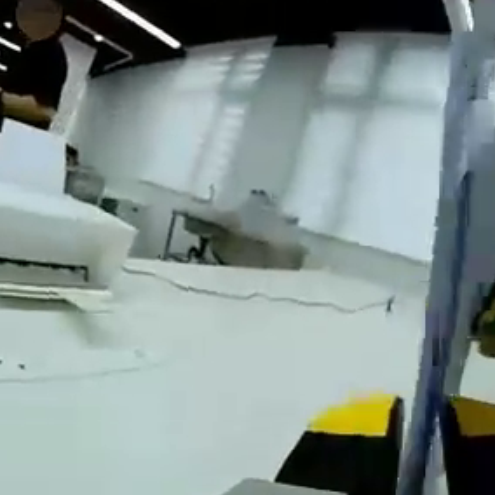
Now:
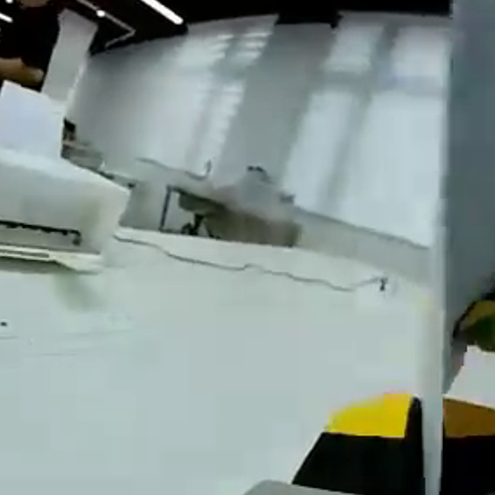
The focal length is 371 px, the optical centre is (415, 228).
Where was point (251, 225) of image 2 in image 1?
[257, 248]
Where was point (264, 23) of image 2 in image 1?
[262, 45]
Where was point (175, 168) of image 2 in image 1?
[178, 191]
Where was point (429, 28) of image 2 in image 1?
[425, 45]
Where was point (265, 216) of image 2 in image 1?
[270, 239]
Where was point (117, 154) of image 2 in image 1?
[120, 177]
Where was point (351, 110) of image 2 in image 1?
[351, 129]
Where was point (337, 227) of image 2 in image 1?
[341, 246]
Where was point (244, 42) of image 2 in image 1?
[243, 65]
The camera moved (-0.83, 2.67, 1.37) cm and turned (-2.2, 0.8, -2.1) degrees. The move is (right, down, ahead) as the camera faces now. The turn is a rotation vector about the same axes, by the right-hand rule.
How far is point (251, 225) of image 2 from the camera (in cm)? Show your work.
Match in image 1: (257, 248)
Lens distortion: too large to triangulate
Depth by eye ≈ 242.2 cm
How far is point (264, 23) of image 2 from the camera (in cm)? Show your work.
Match in image 1: (262, 45)
Lens distortion: too large to triangulate
Depth by eye ≈ 313.7 cm
